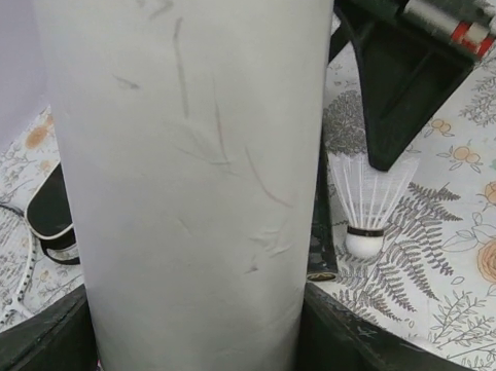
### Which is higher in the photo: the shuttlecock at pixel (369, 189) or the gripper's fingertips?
The shuttlecock at pixel (369, 189).

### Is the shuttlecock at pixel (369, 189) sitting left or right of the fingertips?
Right.

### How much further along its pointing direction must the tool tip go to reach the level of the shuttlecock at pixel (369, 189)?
Approx. 142 millimeters.

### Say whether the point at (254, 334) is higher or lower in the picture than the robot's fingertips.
Lower.

